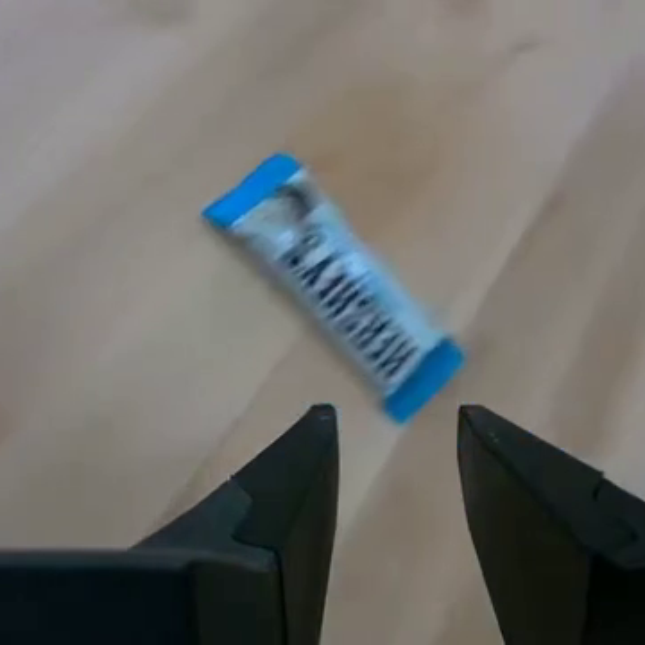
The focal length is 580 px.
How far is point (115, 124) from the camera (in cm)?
17.3
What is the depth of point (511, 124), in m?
0.241
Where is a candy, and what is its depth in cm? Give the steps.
Location: (328, 309)
Edges: (243, 180), (439, 391)
Size in pixels = √((439 − 243)² + (391 − 180)²) = 288 px
True size ≈ 9.2 cm
Distance from the camera = focal length × true size / size in pixels = 580 × 9.2 / 288 = 18.5 cm
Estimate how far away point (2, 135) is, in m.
0.159
